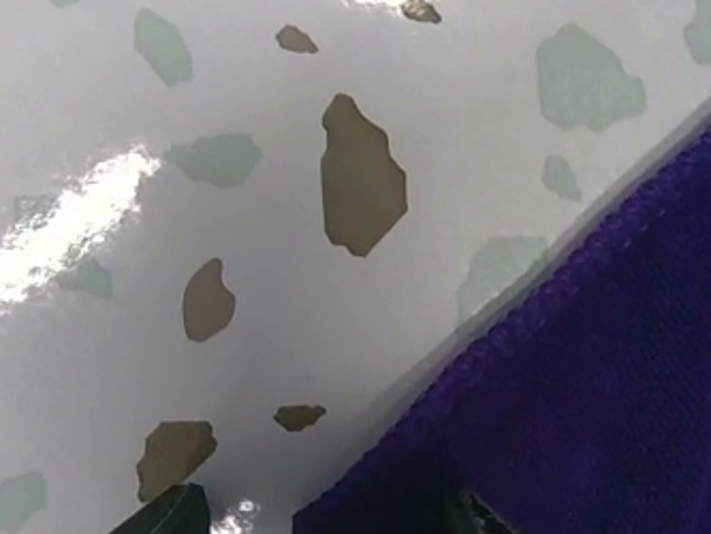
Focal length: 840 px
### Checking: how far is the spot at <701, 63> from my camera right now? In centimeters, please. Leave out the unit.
13.6

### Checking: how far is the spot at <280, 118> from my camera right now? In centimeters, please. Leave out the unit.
13.5

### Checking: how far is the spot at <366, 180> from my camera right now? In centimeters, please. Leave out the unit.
13.7

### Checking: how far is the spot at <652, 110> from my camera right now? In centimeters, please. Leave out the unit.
13.7

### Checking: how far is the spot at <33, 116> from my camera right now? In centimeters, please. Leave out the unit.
13.3

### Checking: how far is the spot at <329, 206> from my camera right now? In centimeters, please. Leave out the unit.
13.8

